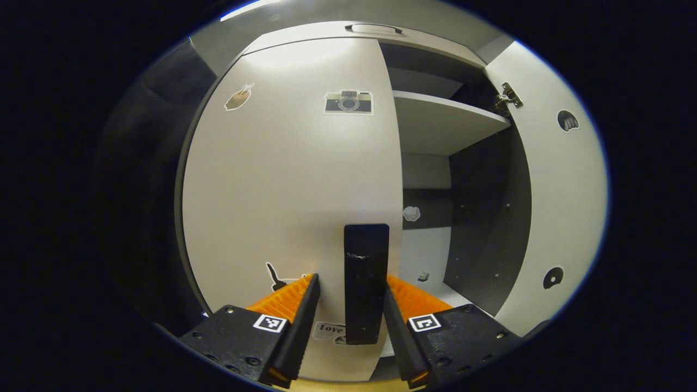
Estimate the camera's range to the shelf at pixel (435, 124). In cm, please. 23.8 cm.
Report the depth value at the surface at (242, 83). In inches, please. 6.0 in.
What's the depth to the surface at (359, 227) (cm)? 10.8 cm.
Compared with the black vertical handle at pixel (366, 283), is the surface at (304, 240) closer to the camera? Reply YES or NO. NO.
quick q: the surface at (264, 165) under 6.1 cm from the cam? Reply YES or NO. NO.
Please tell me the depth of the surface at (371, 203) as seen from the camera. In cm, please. 14.4 cm.
